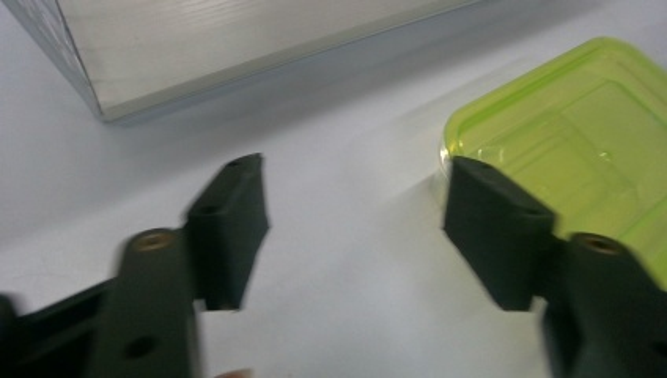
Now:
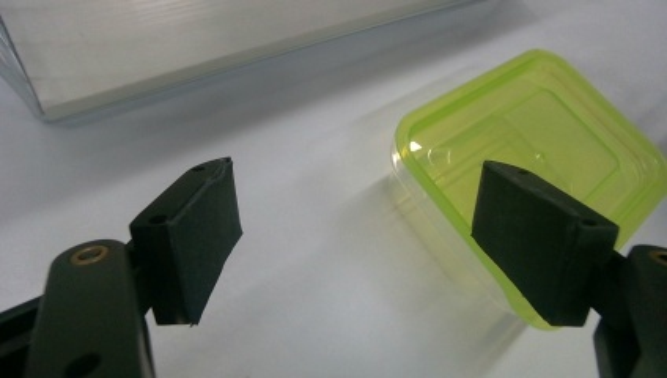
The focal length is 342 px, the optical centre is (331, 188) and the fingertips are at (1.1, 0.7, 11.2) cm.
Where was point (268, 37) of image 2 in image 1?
[310, 34]
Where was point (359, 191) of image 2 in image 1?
[402, 190]
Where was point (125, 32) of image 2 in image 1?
[175, 34]
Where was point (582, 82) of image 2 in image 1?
[659, 72]
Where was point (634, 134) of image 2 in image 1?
out of view
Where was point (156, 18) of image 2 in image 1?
[204, 19]
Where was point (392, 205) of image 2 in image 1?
[437, 205]
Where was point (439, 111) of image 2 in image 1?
[492, 106]
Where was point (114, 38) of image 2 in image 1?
[165, 40]
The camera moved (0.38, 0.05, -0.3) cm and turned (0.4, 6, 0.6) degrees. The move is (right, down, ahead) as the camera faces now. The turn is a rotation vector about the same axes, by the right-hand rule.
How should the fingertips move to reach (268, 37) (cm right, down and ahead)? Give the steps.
Same point in image 1: (310, 34)
Lens distortion: small
Without the rotation = (310, 34) rotated by (-0.4, -6, -0.6) degrees = (272, 35)
Parallax in x = 272 - 268 = 4 px, too small to triangulate
Depth ≈ 21.3 cm
Right of the camera = (x - centre x) · depth / focal length = (268 - 331) · 21.3 / 342 = -3.9 cm
Down from the camera = (y - centre y) · depth / focal length = (37 - 188) · 21.3 / 342 = -9.4 cm
From the fingertips = (right, down, depth) - fingertips = (-3.9, -9.4, 21.3) - (1.1, 0.7, 11.2) = (-5.0, -10.1, 10.1) cm
Is that point where the fingertips would close? no
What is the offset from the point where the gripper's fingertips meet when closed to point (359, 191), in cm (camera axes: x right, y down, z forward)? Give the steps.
Same point in image 1: (402, 190)
Lens distortion: small
Without the rotation = (402, 190) rotated by (-0.4, -6, -0.6) degrees = (365, 192)
Parallax in x = 365 - 359 = 6 px, too small to triangulate
Depth ≈ 19.8 cm
Right of the camera = (x - centre x) · depth / focal length = (359 - 331) · 19.8 / 342 = 1.6 cm
Down from the camera = (y - centre y) · depth / focal length = (191 - 188) · 19.8 / 342 = 0.2 cm
From the fingertips = (right, down, depth) - fingertips = (1.6, 0.2, 19.8) - (1.1, 0.7, 11.2) = (0.5, -0.5, 8.6) cm
Is that point where the fingertips would close? no
